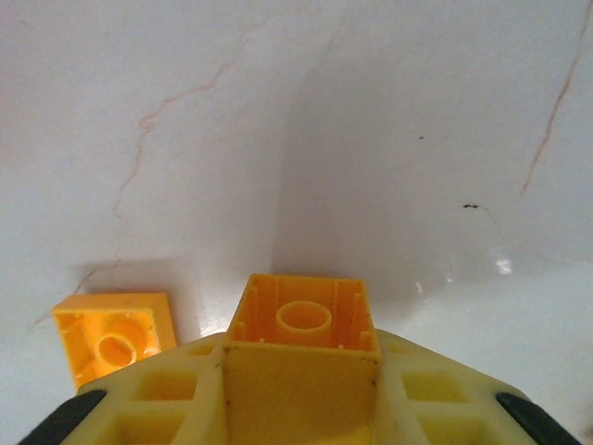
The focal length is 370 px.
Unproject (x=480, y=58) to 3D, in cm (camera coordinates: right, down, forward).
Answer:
(4.4, -3.9, 8.6)

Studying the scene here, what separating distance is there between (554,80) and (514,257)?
4.6cm

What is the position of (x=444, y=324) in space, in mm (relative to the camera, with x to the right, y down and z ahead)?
(45, 31, 108)

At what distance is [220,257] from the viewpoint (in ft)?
0.358

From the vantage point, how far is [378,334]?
0.087 m

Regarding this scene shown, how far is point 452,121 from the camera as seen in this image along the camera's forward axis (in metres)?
0.091

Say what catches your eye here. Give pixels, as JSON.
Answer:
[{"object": "yellow brick", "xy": [301, 324]}]

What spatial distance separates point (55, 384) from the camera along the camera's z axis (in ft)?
0.432

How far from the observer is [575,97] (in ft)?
0.283

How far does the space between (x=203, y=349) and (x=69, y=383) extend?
84 millimetres

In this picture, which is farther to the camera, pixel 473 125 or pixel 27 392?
pixel 27 392

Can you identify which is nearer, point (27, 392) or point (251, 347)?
point (251, 347)

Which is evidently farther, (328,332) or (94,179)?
(94,179)

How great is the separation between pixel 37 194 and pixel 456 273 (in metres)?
0.126

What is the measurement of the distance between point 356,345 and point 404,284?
2.9cm

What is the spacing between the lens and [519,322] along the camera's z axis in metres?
0.105

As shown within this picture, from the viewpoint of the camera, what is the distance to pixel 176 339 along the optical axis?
0.120 metres

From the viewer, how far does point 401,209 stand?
0.099m
